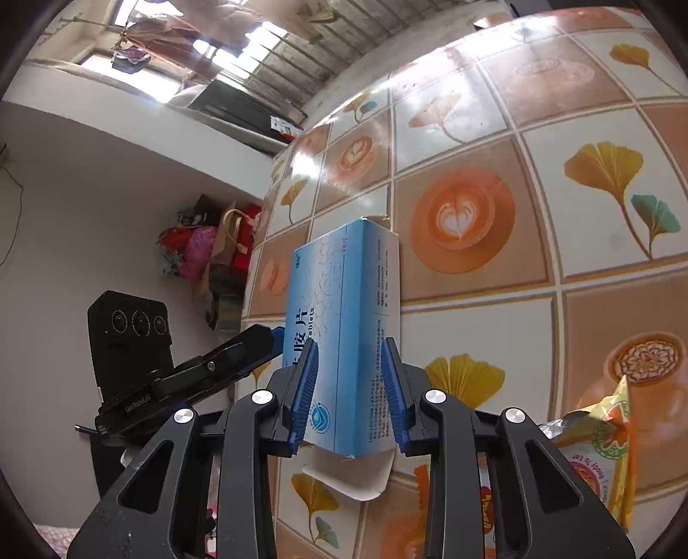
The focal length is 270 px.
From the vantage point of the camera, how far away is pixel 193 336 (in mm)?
1234

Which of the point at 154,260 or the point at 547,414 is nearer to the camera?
the point at 547,414

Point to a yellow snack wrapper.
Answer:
(602, 438)

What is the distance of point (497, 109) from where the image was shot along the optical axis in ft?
0.400

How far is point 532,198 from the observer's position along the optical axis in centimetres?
10.0

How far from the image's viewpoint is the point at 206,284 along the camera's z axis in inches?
43.28

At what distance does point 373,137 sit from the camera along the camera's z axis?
20.8 centimetres

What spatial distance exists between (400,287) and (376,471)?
0.105 m

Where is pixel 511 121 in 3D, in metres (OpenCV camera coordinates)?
(0.094, -0.095, 0.114)

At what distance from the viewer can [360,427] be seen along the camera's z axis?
11.2 centimetres

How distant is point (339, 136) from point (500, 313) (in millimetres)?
243

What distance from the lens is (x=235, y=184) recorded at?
1.066 m

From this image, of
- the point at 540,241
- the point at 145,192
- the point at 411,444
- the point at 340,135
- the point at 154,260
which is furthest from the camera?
the point at 154,260

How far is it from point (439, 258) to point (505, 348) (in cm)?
5.8

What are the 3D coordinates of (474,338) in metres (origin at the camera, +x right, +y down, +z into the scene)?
(0.054, 0.025, 0.107)

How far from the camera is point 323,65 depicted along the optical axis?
160.4 centimetres

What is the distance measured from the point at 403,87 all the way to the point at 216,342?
1433mm

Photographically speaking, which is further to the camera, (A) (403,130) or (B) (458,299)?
(A) (403,130)
